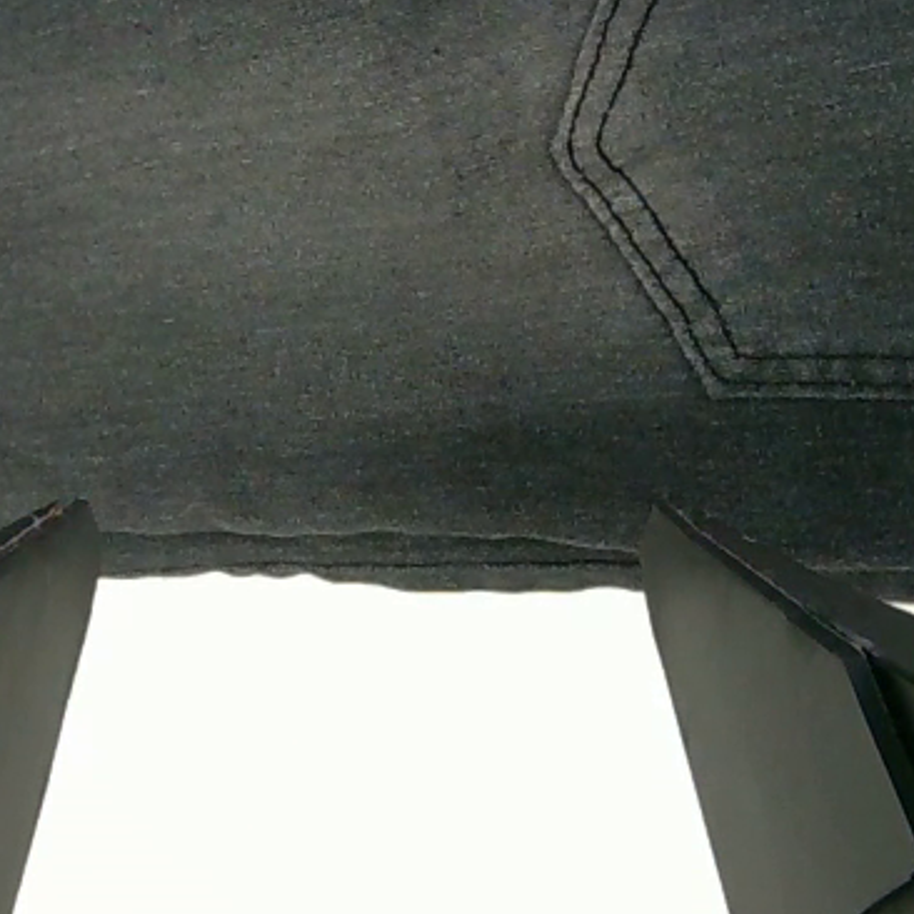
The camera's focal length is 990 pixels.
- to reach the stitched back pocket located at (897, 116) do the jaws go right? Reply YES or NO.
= YES
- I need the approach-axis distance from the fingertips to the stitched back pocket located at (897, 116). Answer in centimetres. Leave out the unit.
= 7.5
